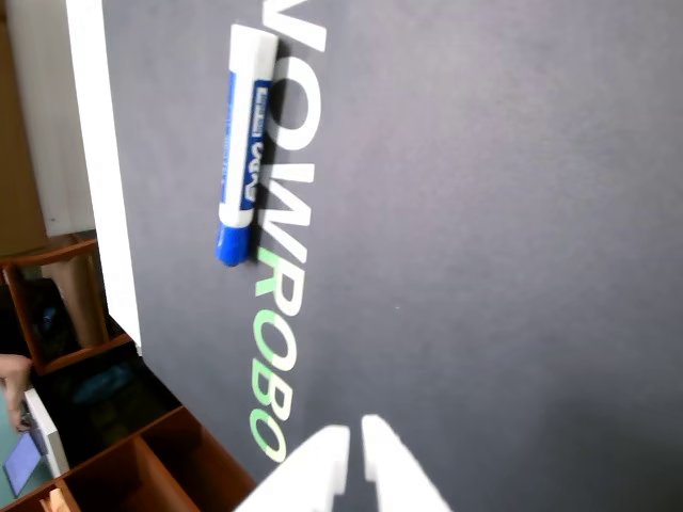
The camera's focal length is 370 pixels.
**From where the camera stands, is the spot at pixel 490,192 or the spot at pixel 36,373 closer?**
the spot at pixel 490,192

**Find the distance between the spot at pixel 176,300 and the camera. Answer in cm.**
29.8 centimetres

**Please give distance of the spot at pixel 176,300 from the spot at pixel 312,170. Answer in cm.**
18.8 centimetres

